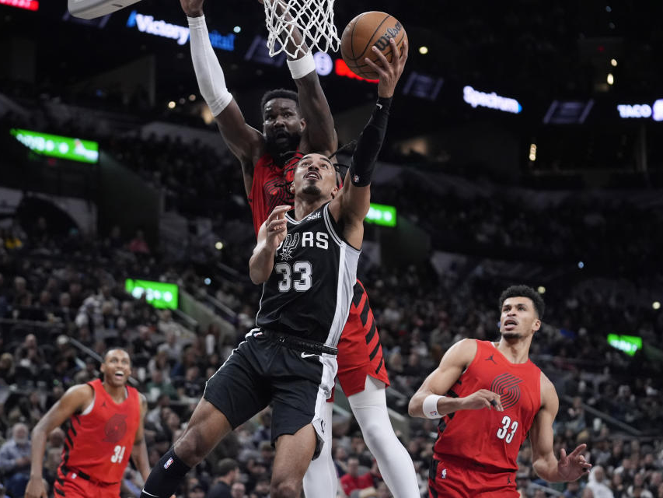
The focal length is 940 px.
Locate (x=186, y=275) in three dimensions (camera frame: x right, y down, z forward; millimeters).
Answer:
(-3562, 638, 23068)

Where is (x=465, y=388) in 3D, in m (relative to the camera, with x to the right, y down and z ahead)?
(0.90, 0.94, 6.36)

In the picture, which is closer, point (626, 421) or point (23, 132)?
point (626, 421)

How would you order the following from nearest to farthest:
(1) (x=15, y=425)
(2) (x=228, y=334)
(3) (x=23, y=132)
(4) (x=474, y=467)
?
(4) (x=474, y=467) < (1) (x=15, y=425) < (2) (x=228, y=334) < (3) (x=23, y=132)

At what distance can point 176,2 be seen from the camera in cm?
2899

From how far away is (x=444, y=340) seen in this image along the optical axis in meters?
22.7

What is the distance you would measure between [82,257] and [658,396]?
1392 cm

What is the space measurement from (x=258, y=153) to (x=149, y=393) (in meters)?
9.02

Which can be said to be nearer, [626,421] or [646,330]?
[626,421]

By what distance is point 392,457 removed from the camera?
5.63 m

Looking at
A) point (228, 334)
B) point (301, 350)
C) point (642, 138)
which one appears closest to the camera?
point (301, 350)

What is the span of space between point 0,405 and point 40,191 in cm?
1416

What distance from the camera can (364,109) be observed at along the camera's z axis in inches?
1425

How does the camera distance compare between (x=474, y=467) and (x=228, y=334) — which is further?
(x=228, y=334)

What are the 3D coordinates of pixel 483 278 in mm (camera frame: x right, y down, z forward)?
(5416, 1036, 33598)

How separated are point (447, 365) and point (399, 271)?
25.1m

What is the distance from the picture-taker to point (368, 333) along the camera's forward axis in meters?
5.98

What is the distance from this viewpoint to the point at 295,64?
6006 mm

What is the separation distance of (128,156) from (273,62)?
6.51 m

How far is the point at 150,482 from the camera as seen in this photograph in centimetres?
503

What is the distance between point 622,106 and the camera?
37.5m

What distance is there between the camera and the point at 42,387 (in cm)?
1346

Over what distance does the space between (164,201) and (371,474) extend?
15.5m
